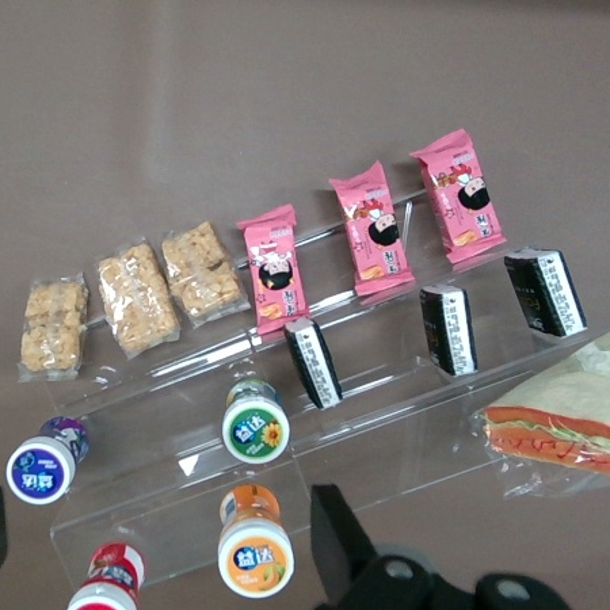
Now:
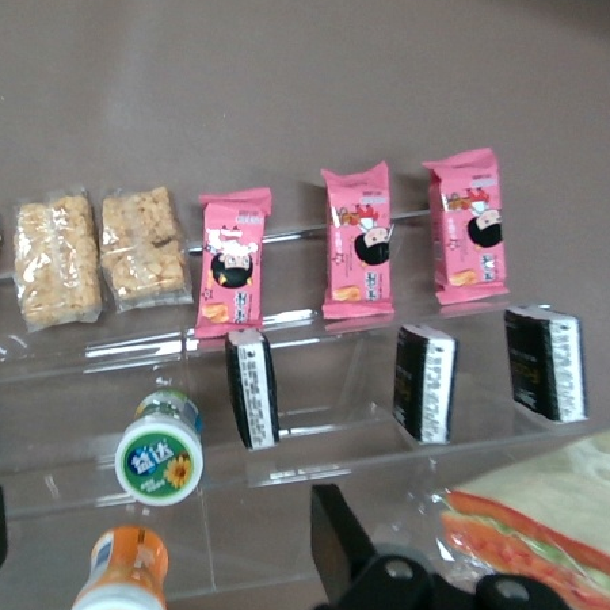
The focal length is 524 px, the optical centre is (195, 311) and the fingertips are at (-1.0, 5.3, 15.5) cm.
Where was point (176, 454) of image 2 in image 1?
[267, 422]
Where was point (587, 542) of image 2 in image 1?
[588, 418]
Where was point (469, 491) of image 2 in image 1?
[500, 404]
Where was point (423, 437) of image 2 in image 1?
[456, 371]
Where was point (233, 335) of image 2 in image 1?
[289, 325]
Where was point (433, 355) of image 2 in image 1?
[448, 306]
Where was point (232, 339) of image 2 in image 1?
[289, 328]
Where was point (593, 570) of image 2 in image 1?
[595, 437]
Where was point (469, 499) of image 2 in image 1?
[501, 410]
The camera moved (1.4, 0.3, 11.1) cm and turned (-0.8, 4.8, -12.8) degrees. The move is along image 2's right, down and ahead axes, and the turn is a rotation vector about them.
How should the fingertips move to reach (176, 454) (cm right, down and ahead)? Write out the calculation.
Match in image 1: (267, 422)
Lens distortion: small
Without the rotation = (267, 422) rotated by (0.8, -4.8, 12.8) degrees = (198, 422)
Disparity in y = 422 - 454 = -32 px
Pixels from centre = 422 - 311 = 111 px
Depth = (focal length * move down - pixels from centre * move ahead) / disparity = (524 * 0.3 - 111 * 11.1) / (-32) = (157.2 - 1232.1) / (-32) = -1074.9 / (-32) = 33.6 cm
Right of the camera = (x - centre x) * depth / focal length = (176 - 195) * 33.6 / 524 = -1.2 cm
Down from the camera = (y - centre y) * depth / focal length = (454 - 311) * 33.6 / 524 = 9.2 cm
Offset = (right, down, depth) - fingertips = (-1.2, 9.2, 33.6) - (-1.0, 5.3, 15.5) = (-0.2, 3.9, 18.1) cm
Between the fingers? no
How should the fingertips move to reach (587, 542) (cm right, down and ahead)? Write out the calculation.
Match in image 1: (588, 418)
Lens distortion: small
Without the rotation = (588, 418) rotated by (0.8, -4.8, 12.8) degrees = (492, 480)
Disparity in x = 492 - 587 = -95 px
Pixels from centre = 492 - 195 = 297 px
Depth = (focal length * move right - pixels from centre * move ahead) / disparity = (524 * 1.4 - 297 * 11.1) / (-95) = (733.6 - 3296.7) / (-95) = -2563.1 / (-95) = 27.0 cm
Right of the camera ~ 20.4 cm
Down from the camera ~ 12.1 cm
Offset = (right, down, depth) - fingertips = (20.4, 12.1, 27.0) - (-1.0, 5.3, 15.5) = (21.4, 6.8, 11.5) cm
Between the fingers? no
